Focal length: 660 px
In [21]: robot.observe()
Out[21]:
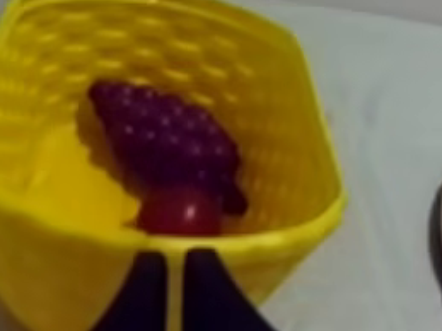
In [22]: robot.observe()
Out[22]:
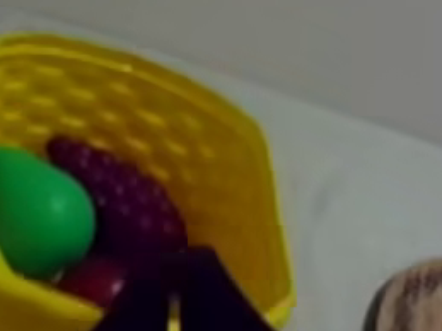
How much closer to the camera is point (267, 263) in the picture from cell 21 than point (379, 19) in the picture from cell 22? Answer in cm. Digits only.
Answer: 44.7
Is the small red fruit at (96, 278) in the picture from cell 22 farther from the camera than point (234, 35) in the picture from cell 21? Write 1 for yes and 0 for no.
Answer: 0
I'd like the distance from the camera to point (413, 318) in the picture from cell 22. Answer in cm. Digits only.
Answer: 49.8
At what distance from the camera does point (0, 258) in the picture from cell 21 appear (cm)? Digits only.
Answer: 28.7
